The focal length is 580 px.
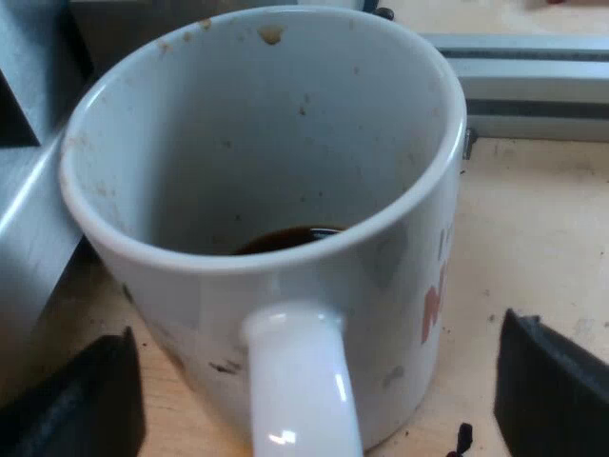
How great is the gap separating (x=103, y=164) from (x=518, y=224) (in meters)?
0.16

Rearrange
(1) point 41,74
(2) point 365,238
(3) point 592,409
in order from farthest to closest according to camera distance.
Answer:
(1) point 41,74 > (2) point 365,238 > (3) point 592,409

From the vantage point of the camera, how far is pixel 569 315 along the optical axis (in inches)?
7.69

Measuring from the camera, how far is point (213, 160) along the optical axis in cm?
16.8

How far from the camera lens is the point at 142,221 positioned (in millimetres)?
147

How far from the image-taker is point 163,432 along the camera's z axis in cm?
18.2

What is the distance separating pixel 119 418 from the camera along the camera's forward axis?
3.58 inches

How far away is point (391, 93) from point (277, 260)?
6.6cm

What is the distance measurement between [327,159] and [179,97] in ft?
0.16

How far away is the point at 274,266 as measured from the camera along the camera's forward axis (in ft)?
0.33

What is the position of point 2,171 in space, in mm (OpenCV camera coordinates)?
(-98, -21, 186)

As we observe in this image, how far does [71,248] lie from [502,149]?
17.6cm

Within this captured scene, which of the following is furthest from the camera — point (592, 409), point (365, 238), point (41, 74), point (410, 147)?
point (41, 74)

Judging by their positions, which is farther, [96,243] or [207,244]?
[207,244]

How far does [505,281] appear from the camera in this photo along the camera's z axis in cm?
20.6

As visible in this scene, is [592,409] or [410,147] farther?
[410,147]

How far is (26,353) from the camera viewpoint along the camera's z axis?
0.673ft

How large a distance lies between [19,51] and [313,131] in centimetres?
9.3

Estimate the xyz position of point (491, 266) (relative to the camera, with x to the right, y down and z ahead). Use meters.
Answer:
(0.065, 0.010, 0.211)

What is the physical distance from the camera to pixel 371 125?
0.16 m

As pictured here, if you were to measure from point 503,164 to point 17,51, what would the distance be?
18.4 cm

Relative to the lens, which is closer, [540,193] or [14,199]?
[14,199]

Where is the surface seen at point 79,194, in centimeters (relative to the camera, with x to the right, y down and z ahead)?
(-4.4, -0.8, 11.0)
